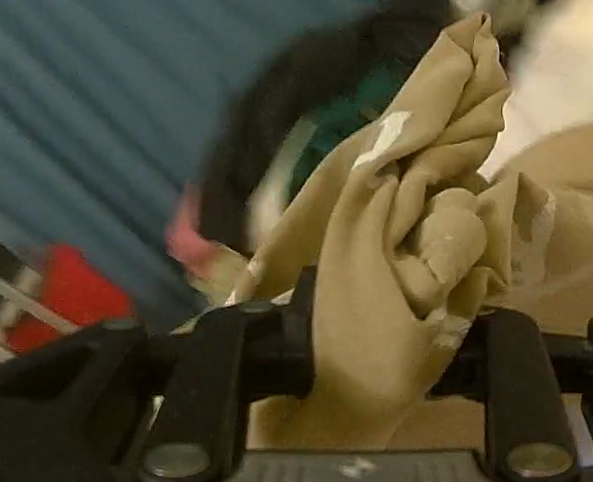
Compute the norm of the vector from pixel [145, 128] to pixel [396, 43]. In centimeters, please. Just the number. 67.8
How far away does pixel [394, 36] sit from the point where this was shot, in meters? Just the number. 1.032
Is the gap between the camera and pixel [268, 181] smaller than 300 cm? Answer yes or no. Yes.
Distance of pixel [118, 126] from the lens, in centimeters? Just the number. 142.2
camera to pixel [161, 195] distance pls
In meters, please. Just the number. 1.476
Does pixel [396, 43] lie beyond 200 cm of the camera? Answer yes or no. No.
